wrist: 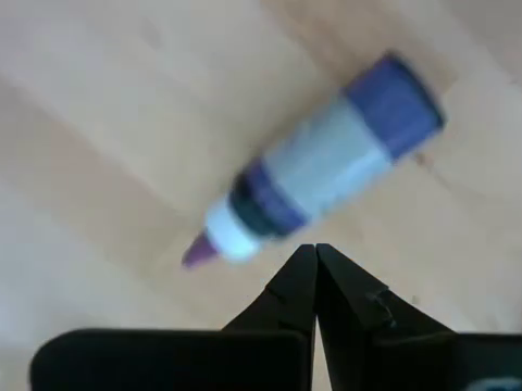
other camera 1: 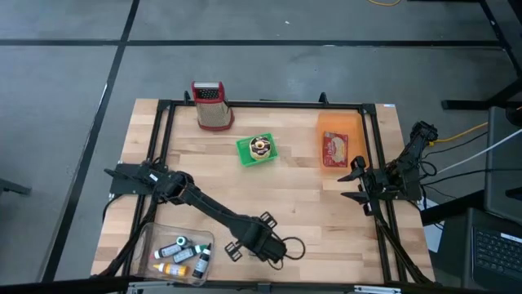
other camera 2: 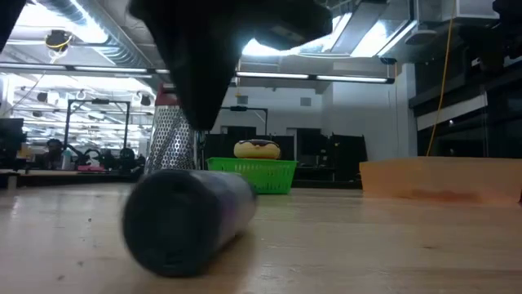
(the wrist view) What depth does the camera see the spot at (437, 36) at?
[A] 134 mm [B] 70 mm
[A] 134 mm
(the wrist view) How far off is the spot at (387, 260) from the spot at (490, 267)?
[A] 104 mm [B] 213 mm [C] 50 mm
[C] 50 mm
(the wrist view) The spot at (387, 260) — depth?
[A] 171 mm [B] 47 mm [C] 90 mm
[A] 171 mm
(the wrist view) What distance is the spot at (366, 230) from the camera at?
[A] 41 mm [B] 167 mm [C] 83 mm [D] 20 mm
[B] 167 mm
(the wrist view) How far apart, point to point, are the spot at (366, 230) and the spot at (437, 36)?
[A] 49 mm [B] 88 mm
[B] 88 mm
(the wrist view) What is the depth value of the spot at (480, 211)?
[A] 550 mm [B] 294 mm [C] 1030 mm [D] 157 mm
[D] 157 mm
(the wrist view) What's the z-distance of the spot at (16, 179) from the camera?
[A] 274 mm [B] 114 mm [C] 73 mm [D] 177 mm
[D] 177 mm
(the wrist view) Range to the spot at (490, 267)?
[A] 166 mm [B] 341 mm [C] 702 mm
[A] 166 mm
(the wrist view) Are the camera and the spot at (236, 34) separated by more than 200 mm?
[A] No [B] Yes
[A] No
